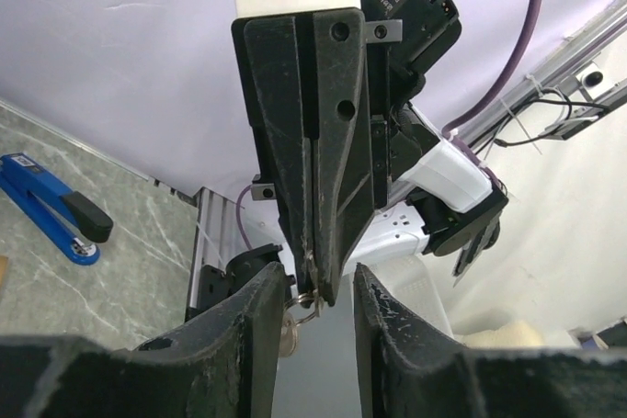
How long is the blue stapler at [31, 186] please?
137 mm.
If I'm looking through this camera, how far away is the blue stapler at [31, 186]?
449 mm.
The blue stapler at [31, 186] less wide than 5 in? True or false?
True.
